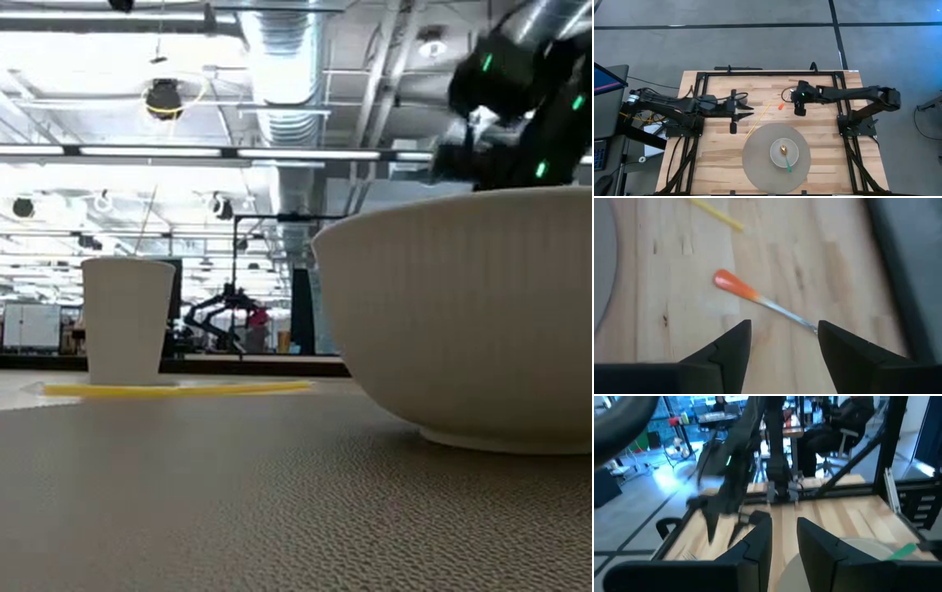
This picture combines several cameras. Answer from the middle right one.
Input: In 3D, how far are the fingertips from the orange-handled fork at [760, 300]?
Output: I estimate 9.4 cm.
